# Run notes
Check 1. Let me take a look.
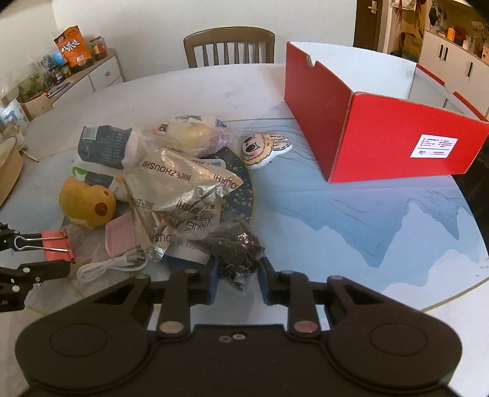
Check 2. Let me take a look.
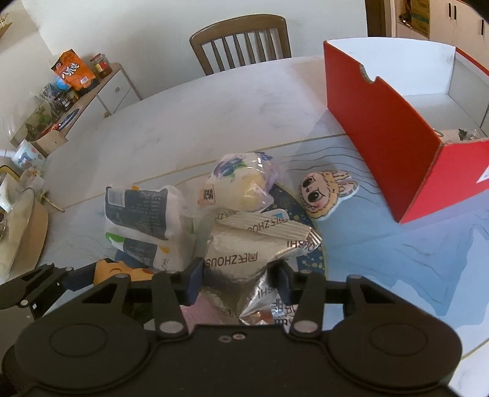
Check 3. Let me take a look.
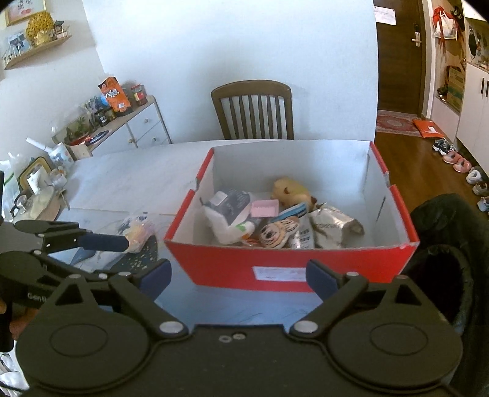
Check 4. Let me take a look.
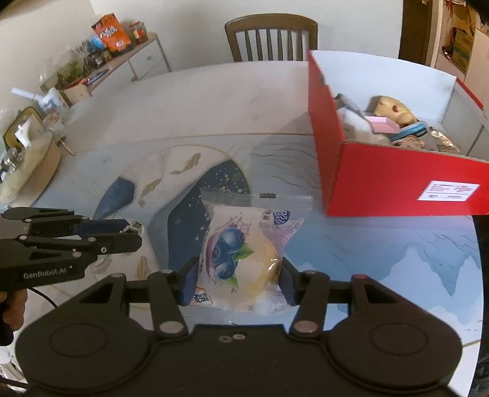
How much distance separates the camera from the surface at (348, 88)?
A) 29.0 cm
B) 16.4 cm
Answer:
A
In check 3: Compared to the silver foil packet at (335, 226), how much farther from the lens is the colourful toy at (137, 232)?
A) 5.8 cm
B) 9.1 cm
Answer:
B
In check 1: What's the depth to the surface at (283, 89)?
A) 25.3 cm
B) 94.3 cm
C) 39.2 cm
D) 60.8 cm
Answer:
C
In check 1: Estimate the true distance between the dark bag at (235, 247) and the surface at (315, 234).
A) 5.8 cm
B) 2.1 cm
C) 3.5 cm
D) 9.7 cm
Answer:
D
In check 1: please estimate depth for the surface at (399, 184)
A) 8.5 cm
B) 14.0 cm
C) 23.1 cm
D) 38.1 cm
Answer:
C
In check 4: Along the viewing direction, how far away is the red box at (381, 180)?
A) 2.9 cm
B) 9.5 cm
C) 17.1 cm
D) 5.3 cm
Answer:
C
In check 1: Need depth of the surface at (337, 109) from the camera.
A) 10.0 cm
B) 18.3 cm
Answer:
B
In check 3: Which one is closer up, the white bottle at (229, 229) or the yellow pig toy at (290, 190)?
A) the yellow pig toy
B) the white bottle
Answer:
B
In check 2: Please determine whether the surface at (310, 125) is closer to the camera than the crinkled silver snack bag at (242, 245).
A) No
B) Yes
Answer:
A
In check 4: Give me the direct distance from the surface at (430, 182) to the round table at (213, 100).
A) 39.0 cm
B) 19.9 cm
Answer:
A
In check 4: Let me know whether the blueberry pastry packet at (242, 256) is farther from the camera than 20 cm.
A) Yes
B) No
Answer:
B
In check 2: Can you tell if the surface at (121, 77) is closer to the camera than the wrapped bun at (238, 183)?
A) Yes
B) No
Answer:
B
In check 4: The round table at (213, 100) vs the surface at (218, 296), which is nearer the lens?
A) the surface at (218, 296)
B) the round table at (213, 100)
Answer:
A
